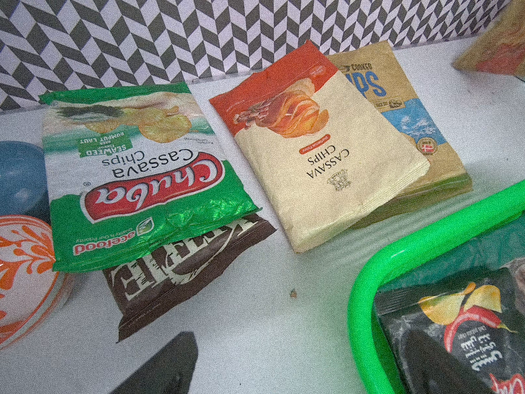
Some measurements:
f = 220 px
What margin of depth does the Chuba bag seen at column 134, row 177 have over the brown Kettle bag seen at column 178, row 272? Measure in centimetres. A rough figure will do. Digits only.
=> 4
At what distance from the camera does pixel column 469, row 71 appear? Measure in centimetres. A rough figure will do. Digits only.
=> 44
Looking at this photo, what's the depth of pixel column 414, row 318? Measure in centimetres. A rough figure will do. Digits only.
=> 18
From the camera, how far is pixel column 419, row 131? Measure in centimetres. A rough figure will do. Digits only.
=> 32
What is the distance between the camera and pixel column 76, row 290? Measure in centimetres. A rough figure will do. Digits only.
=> 27
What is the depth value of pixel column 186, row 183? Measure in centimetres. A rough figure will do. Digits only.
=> 27
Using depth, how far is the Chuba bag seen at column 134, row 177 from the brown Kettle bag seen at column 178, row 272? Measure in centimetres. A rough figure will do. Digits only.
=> 12
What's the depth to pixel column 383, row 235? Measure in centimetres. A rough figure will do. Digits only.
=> 28
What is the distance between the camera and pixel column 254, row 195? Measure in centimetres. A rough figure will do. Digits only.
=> 31
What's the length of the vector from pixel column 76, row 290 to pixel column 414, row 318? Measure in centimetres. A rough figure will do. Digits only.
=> 35
